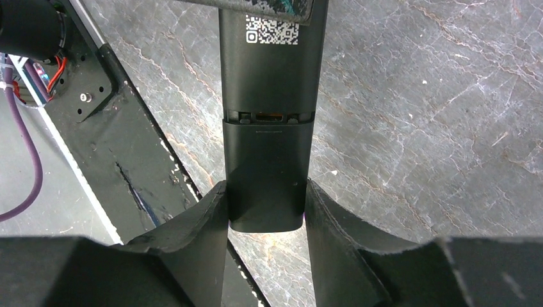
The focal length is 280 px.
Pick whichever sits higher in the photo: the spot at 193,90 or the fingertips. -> The spot at 193,90.
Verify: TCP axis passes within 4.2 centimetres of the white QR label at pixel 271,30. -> No.
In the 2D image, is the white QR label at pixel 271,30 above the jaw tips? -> Yes.
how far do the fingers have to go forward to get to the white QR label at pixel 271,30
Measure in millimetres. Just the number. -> 13
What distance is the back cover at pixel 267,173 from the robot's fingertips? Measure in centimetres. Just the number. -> 3.0
